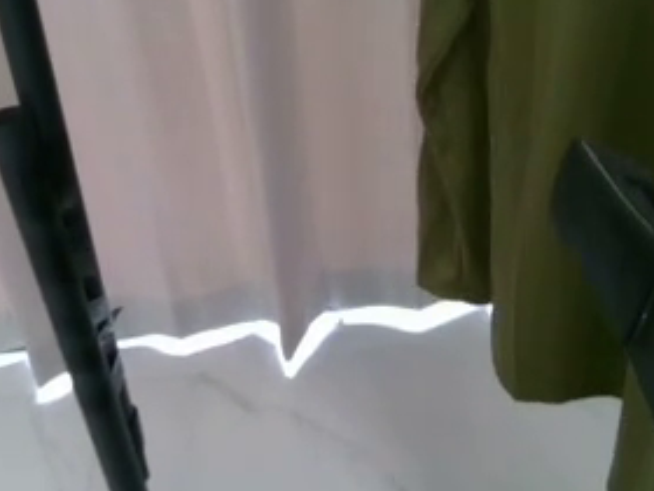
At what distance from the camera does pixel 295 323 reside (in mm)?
1258

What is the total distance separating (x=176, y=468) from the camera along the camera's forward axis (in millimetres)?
1089

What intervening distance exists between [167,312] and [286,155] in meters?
0.35

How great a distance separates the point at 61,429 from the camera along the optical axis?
3.748 ft

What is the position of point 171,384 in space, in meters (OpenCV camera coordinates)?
(-0.256, 0.222, 1.210)

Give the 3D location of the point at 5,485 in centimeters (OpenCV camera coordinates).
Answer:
(-46.4, 34.6, 105.8)

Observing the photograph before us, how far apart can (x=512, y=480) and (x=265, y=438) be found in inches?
13.14

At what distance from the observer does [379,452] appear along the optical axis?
3.635 feet

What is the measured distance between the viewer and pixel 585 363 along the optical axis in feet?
1.62

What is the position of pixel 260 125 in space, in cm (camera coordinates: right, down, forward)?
(-10.2, -16.8, 107.4)

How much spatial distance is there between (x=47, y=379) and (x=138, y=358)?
152mm

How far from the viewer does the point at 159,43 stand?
3.317 ft

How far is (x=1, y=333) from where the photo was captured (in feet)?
3.97

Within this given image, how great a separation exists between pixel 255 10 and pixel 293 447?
610 millimetres

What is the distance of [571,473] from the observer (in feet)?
3.55

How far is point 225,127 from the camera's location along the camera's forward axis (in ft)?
3.60
